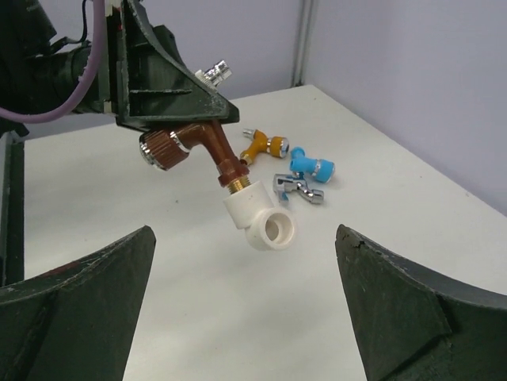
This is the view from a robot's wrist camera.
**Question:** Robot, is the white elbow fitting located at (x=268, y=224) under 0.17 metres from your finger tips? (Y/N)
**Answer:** Y

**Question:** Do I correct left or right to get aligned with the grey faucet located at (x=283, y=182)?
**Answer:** right

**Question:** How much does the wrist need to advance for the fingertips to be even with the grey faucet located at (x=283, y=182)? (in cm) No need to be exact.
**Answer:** 27

